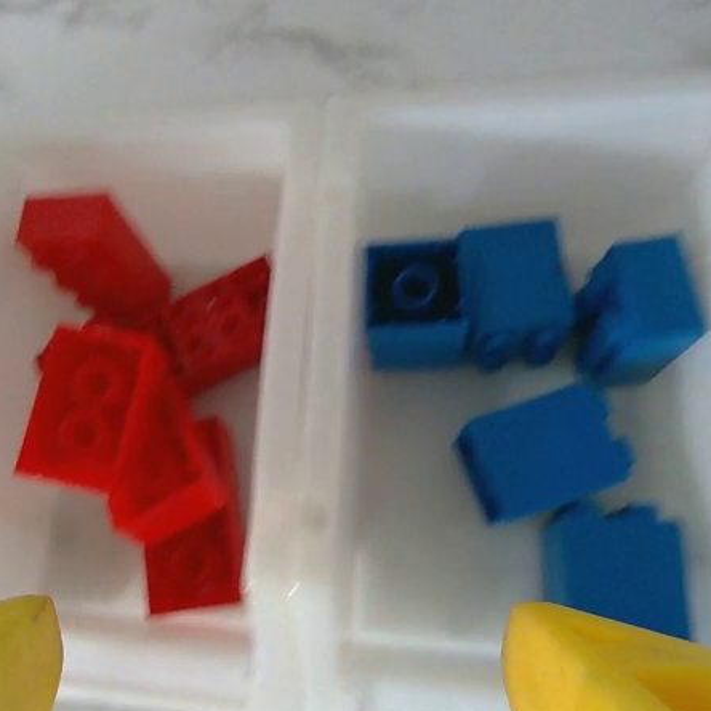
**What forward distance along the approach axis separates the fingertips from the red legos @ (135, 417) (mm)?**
Looks like 93 mm.

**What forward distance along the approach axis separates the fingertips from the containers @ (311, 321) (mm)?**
Looks like 88 mm.

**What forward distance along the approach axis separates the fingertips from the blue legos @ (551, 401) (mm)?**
Looks like 103 mm.

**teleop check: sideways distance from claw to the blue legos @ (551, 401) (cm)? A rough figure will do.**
Approximately 8 cm right.

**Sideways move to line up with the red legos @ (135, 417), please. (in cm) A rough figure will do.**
4 cm left or so.

